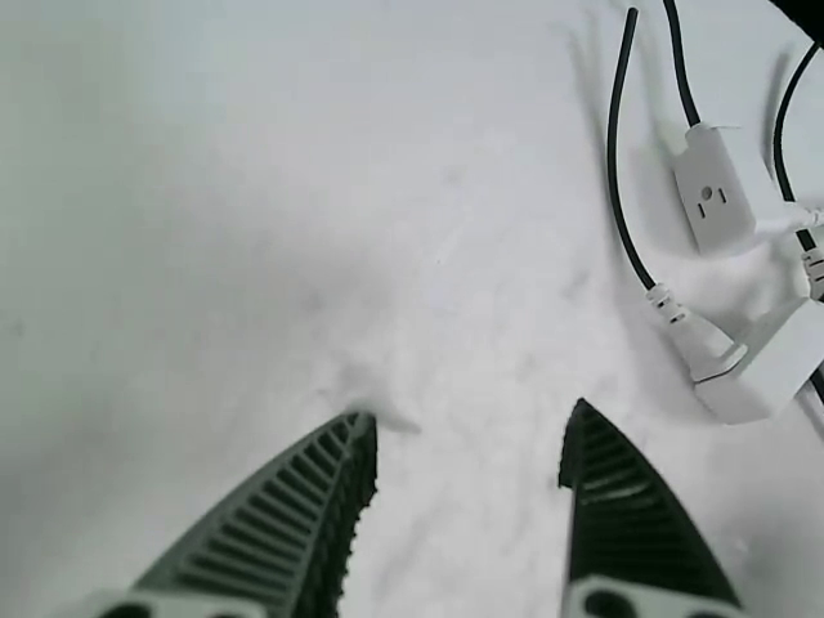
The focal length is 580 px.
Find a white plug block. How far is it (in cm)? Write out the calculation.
Pixel: (737, 209)
Opposite edges: (724, 127), (764, 242)
Size in pixels = √((764 - 724)² + (242 - 127)²) = 122 px
Physical size ≈ 4.3 cm
Distance from the camera = focal length · physical size / size in pixels = 580 · 4.3 / 122 = 20.4 cm
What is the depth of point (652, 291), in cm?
20.0
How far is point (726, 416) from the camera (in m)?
0.20
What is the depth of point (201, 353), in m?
0.17
